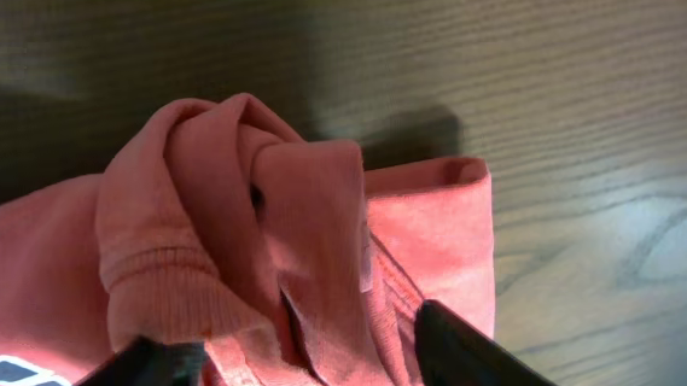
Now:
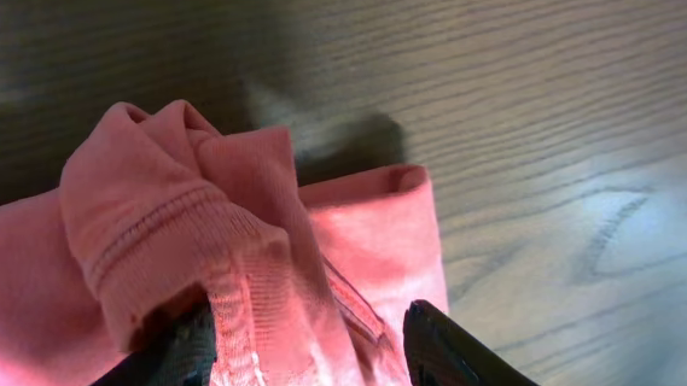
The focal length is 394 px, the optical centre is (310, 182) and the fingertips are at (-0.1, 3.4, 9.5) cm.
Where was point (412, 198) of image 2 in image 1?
[472, 191]
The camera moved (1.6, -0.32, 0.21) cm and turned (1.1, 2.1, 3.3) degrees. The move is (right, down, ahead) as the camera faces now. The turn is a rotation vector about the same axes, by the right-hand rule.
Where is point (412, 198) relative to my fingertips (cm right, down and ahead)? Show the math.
In image 1: (472, 191)
Lens distortion: small
Corrected for the turn = (472, 191) rotated by (-1.1, -2.1, -3.3) degrees = (456, 190)
Parallax in x = 456 - 412 = 44 px
Pixels from centre = 456 - 310 = 146 px
Depth = (focal length × move right - pixels from centre × move ahead) / parallax = (394 × 1.6 - 146 × 0.21) / 44 = (630.4 - 30.66) / 44 = 599.74 / 44 = 13.6 cm
Right of the camera = (x - centre x) × depth / focal length = (412 - 310) × 13.6 / 394 = 3.5 cm
Down from the camera = (y - centre y) × depth / focal length = (198 - 182) × 13.6 / 394 = 0.6 cm
From the fingertips = (right, down, depth) - fingertips = (3.5, 0.6, 13.6) - (-0.1, 3.4, 9.5) = (3.6, -2.8, 4.1) cm
Between the fingers? no
